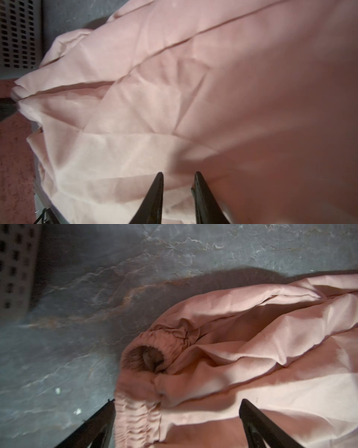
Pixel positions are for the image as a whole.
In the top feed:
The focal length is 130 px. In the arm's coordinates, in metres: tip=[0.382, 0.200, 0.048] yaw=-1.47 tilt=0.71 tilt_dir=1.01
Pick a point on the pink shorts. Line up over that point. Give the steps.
Pink shorts: at (155, 87)
Spot straight below the gripper: (184, 172)
Offset right in the picture: about -0.014 m
Offset up in the picture: about 0.066 m
Picture right, in the arm's axes = (cos(yaw), sin(yaw)) = (cos(-1.47), sin(-1.47)) = (0.101, -0.995)
Picture up, in the arm's axes = (-sin(yaw), cos(yaw)) = (0.995, 0.101)
Move = offset right * picture right + offset up * picture up = -0.014 * (0.101, -0.995) + 0.066 * (0.995, 0.101) = (0.064, 0.021) m
New position = tip + move = (0.382, 0.200) + (0.064, 0.021) = (0.446, 0.221) m
Length of the move = sqrt(0.064^2 + 0.021^2) = 0.067 m
Lined up before moving (within 0.02 m)? 0.067 >= 0.02, so no
